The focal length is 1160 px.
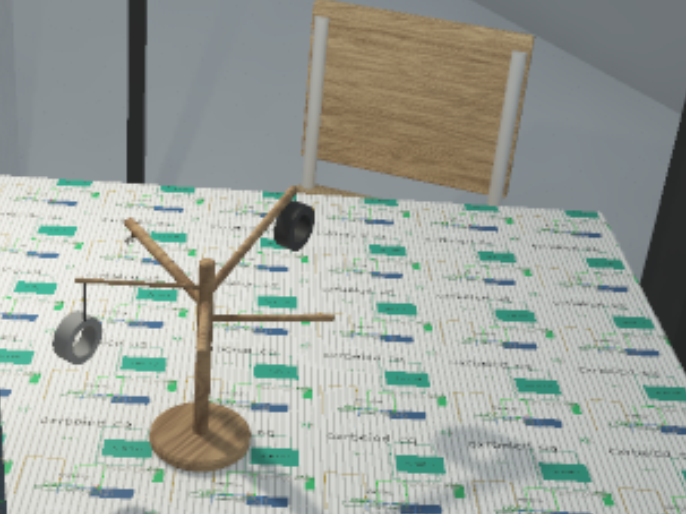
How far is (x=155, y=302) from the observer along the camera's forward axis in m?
1.472

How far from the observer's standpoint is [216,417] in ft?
4.121

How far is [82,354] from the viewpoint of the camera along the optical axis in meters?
1.132

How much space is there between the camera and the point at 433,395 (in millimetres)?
1355

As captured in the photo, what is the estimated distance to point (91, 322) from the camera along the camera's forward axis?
3.685 ft

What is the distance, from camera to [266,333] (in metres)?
1.433

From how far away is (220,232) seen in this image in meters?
1.649

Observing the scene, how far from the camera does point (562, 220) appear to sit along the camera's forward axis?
1.778 m

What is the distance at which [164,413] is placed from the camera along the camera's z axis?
1.254 meters
